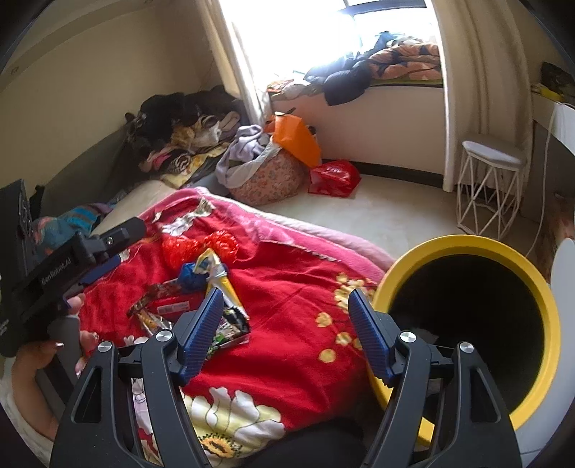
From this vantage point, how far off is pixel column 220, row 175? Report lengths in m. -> About 1.510 metres.
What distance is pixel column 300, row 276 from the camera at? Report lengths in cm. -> Roughly 30.0 centimetres.
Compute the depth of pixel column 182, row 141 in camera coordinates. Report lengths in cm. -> The depth is 145.9 centimetres.
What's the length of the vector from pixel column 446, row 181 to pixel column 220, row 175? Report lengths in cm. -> The distance is about 145.0 centimetres.
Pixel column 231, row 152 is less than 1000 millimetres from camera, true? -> No.
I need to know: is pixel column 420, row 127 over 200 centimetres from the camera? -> No.
